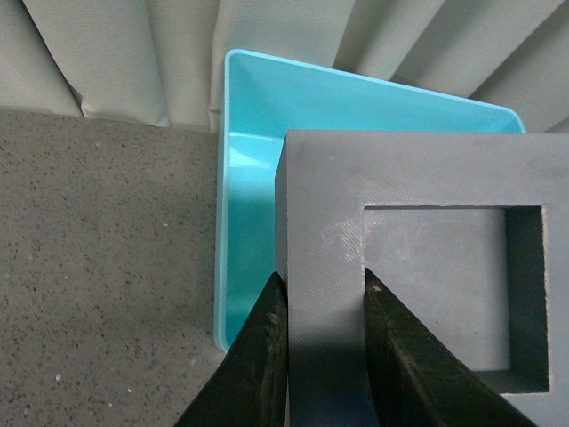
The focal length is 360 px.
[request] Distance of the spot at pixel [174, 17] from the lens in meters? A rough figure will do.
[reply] The estimated depth of the spot at pixel [174, 17] from the camera is 0.27 metres.
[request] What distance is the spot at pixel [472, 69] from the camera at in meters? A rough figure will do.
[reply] Measured from the camera, the spot at pixel [472, 69] is 0.35 metres away.
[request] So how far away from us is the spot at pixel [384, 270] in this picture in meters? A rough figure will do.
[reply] Along the camera's viewing axis, the spot at pixel [384, 270] is 0.10 metres out.
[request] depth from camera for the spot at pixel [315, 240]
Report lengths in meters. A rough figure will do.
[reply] Relative to the camera, the spot at pixel [315, 240] sits at a depth of 0.09 metres.
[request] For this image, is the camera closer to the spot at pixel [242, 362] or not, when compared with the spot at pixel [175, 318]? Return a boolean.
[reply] True
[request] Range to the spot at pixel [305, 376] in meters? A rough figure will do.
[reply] In camera coordinates, the spot at pixel [305, 376] has a depth of 0.08 metres.
